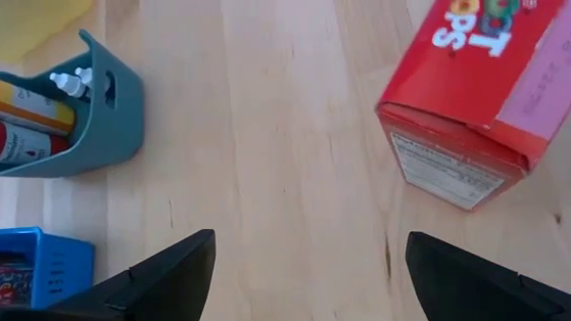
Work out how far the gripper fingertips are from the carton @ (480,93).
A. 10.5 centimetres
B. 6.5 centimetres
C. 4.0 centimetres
B

